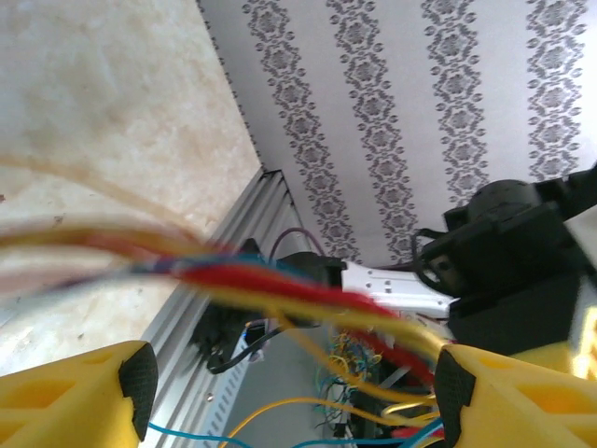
Give me the range from the camera to point (541,274). In cm, please. No need to be exact.
17 cm

Point (419,315) farther than point (130,76) by? In cm, please. No need to be exact.
11 cm

Of point (269,55) and point (145,319), which is a longer way from the camera?
point (269,55)

Report the depth difference of point (267,401) with respect to point (64,97). In cm, please. No need to be exact.
23 cm

How much distance lies between point (269,55) and point (130,76), point to point? In cm, please. No need to be exact.
30 cm

